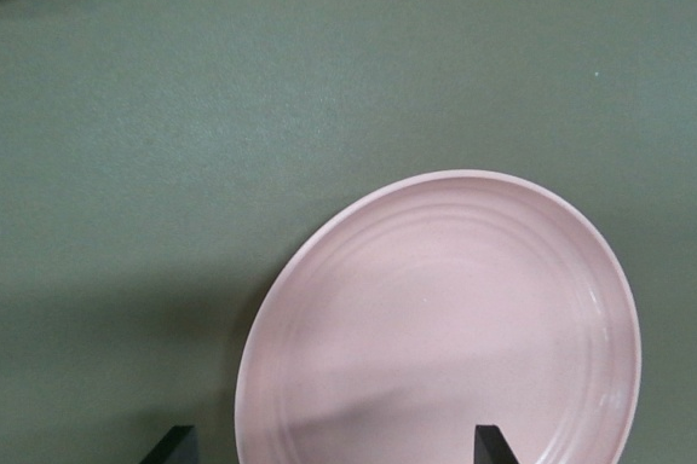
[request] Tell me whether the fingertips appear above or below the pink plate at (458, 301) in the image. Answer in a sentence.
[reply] The fingertips appear below the pink plate at (458, 301) in the image.
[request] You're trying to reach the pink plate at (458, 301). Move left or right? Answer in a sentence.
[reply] To line up with the pink plate, the gripper must shift right.
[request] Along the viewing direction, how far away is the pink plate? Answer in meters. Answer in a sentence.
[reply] The pink plate appears at a camera distance of 0.229 m.
